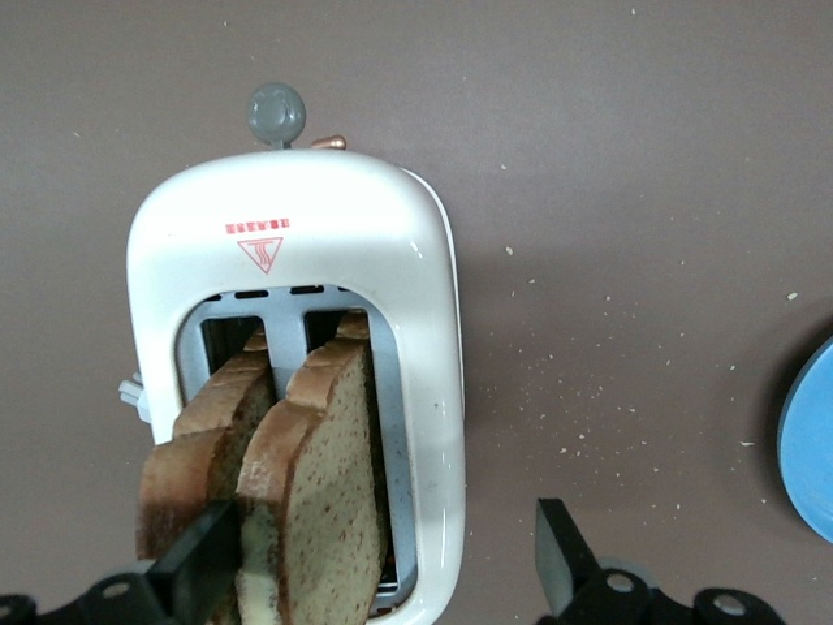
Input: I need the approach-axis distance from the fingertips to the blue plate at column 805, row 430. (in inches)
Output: 7.3 inches
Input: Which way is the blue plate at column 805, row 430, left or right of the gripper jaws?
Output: right
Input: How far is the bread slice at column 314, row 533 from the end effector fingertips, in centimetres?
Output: 2.6 centimetres
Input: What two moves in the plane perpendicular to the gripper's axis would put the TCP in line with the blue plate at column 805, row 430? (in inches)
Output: right by 11.1 inches; down by 1.3 inches
